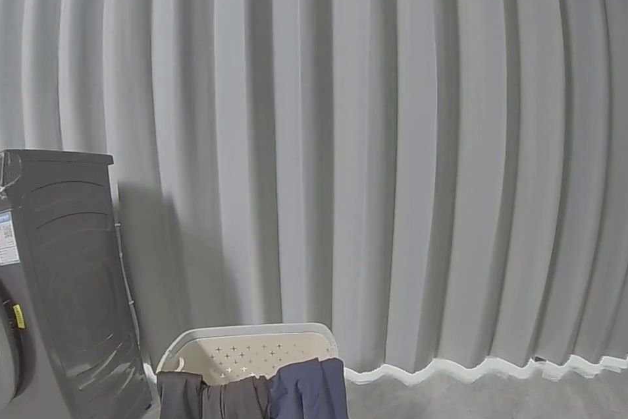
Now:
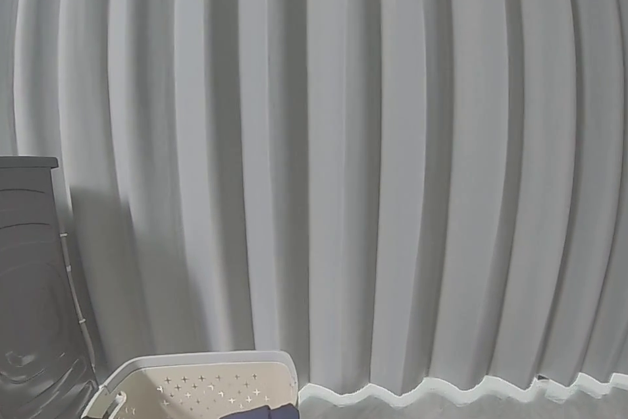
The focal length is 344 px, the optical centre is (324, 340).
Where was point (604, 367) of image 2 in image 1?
[595, 350]
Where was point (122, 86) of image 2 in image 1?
[170, 95]
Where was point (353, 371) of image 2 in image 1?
[370, 351]
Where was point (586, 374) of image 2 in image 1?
[578, 356]
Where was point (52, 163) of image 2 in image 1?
[109, 160]
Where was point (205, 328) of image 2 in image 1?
[238, 312]
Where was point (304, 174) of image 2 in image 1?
[330, 177]
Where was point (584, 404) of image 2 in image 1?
[577, 382]
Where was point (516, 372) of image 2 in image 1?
[514, 353]
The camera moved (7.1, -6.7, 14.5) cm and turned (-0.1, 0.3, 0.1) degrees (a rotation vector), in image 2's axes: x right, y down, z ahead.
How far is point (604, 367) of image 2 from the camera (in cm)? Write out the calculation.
Same point in image 1: (595, 350)
Lens distortion: too large to triangulate
Estimated depth ≈ 110.4 cm
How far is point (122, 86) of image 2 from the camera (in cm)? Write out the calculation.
Same point in image 1: (170, 95)
Lens distortion: too large to triangulate
Estimated depth ≈ 72.3 cm
